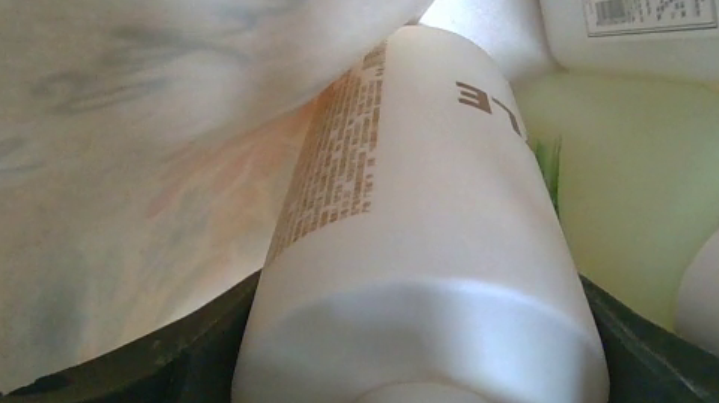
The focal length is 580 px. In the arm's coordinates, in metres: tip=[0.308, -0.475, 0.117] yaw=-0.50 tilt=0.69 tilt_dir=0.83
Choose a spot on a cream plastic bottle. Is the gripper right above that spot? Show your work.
Cream plastic bottle: at (422, 370)
Where the gripper would land: (416, 280)
Gap right in the image ≈ -0.010 m
Gap up in the image ≈ 0.007 m (measured parallel to the ground, though from here the point appears below the landing spot)
Image right, in the arm's axes = (cos(yaw), sin(yaw)) = (cos(-0.50), sin(-0.50)) = (0.878, -0.479)
Image up, in the arm's axes = (-sin(yaw), cos(yaw)) = (0.479, 0.878)
Move = gap right × image right + gap up × image up = -0.010 × (0.878, -0.479) + 0.007 × (0.479, 0.878) = (-0.005, 0.011) m
New position = tip + move = (0.308, -0.475) + (-0.005, 0.011) = (0.303, -0.464) m
Distance to move = √((-0.005)² + 0.011²) = 0.012 m
Lined up (within 0.02 m)? 0.012 < 0.02, so yes
